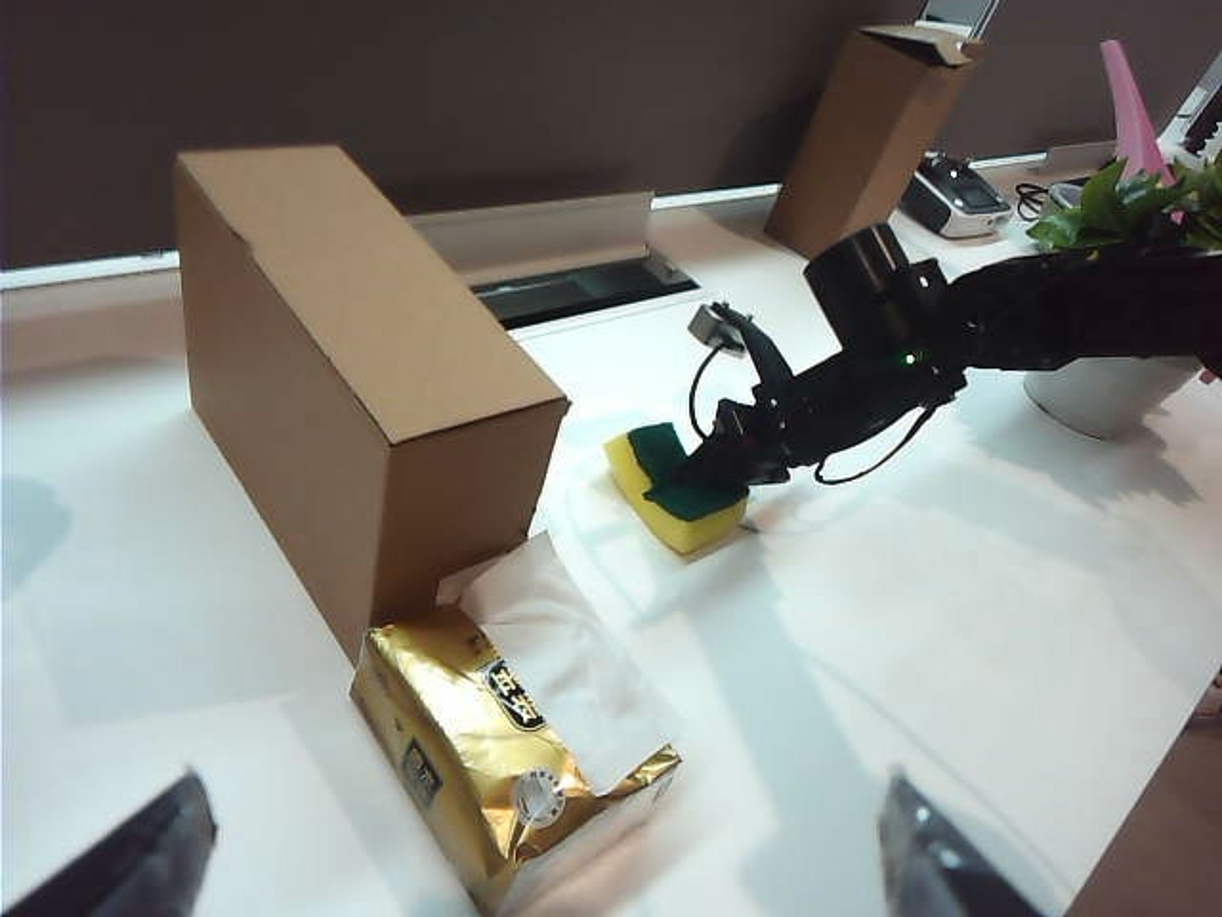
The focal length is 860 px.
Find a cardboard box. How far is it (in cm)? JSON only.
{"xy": [365, 383], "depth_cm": 36.5}
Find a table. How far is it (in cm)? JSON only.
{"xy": [993, 633], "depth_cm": 64.0}
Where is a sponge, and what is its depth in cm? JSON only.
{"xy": [669, 493], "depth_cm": 60.0}
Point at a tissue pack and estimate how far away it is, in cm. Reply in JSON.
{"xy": [506, 755], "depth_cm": 38.3}
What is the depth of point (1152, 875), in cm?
151.2
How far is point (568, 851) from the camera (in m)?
0.38
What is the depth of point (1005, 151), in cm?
155.1
